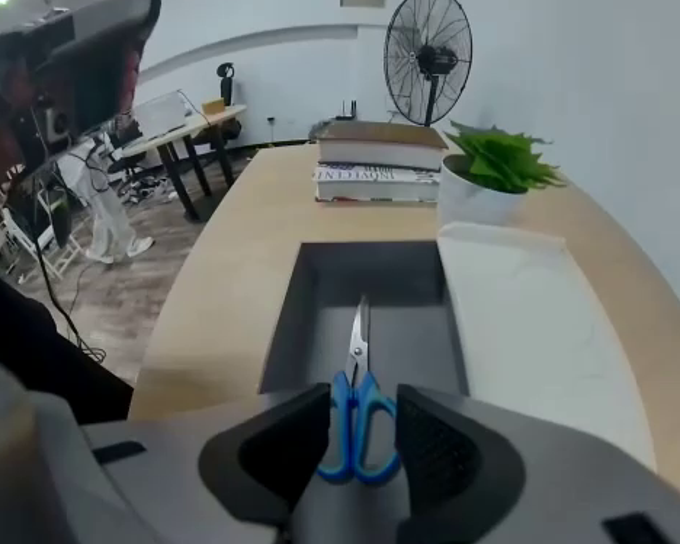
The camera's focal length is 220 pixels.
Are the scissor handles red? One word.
No
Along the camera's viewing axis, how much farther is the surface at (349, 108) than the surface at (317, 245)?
around 2.039 metres
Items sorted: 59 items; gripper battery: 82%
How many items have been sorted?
59 items have been sorted.
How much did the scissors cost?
I can't tell the price of the scissors from the photo.
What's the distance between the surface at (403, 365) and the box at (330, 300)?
around 0.096 metres
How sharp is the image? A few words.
Somewhat soft and slightly blurry
